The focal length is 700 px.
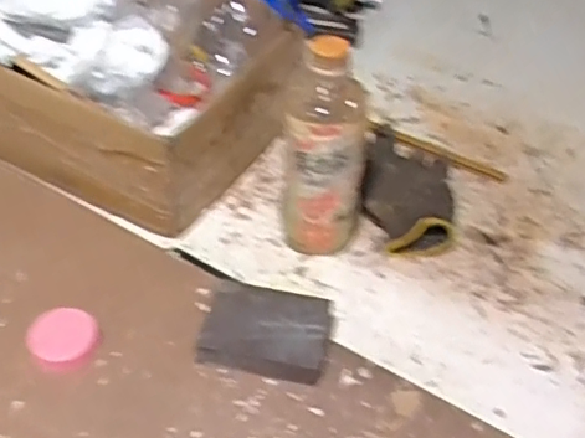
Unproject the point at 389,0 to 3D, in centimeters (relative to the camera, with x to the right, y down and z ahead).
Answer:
(13.8, -31.2, 100.9)

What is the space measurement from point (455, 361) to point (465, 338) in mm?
27

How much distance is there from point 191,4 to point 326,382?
0.43 m

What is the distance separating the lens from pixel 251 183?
0.74 meters

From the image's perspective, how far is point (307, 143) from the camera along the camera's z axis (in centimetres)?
57.0

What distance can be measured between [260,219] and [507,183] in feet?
0.89

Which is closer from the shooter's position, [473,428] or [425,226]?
[473,428]

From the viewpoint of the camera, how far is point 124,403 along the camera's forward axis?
20.86 inches

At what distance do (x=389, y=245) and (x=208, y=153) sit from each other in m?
0.19

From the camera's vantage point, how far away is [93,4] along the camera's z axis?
2.146ft

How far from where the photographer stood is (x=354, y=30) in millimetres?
933

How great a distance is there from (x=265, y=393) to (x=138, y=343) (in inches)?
4.44

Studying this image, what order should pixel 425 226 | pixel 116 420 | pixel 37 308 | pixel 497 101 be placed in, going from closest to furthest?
pixel 116 420
pixel 37 308
pixel 425 226
pixel 497 101

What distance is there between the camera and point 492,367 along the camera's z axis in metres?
0.59

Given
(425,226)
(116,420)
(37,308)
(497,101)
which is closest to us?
(116,420)

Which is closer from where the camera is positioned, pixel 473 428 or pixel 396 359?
pixel 473 428

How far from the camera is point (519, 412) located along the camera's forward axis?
55.3cm

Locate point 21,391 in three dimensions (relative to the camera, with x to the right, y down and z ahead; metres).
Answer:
(-0.205, 0.131, 0.529)

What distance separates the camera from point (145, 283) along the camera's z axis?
24.13 inches

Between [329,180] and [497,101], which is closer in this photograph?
[329,180]

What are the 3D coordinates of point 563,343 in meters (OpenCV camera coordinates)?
(0.232, 0.106, 0.605)

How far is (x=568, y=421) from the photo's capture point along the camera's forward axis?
0.55 m

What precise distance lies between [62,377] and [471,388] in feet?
1.06
